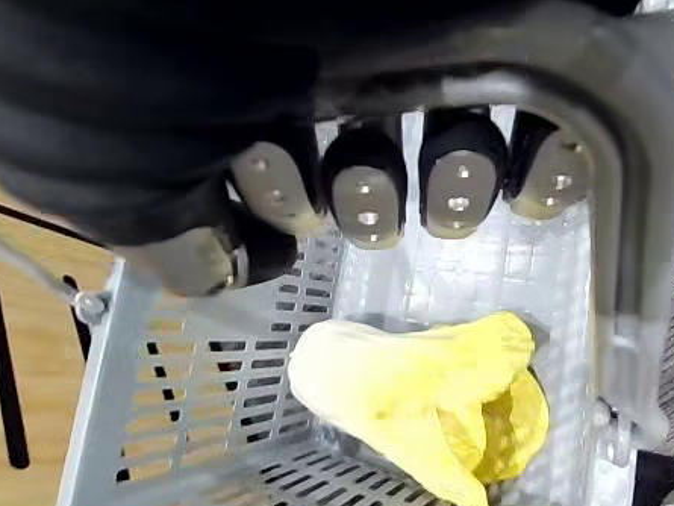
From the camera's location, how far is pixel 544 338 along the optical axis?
30.2 centimetres

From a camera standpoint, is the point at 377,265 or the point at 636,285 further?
the point at 377,265

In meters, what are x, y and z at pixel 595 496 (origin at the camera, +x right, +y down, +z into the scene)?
(0.088, 0.083, 0.150)

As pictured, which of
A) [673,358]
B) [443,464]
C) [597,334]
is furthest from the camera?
[673,358]

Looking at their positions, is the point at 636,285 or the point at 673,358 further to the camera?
the point at 673,358

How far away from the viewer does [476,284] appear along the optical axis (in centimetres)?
33.1

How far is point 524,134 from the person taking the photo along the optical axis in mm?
80

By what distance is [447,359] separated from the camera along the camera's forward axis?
29.2cm

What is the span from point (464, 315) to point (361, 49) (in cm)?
29.8

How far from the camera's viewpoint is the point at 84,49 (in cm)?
5.0

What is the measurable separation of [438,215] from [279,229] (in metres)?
0.035

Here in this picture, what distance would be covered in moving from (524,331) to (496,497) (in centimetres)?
11.2

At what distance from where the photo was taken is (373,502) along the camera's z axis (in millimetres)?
278

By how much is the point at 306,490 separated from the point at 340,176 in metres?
0.260

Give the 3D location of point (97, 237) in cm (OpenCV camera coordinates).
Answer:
(-4.0, -0.3, 7.9)

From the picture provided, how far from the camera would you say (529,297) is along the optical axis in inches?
12.37

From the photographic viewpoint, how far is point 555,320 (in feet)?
0.984

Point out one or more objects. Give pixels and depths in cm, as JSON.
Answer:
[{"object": "pale yellow leafy vegetable", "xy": [427, 397], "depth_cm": 28.6}]
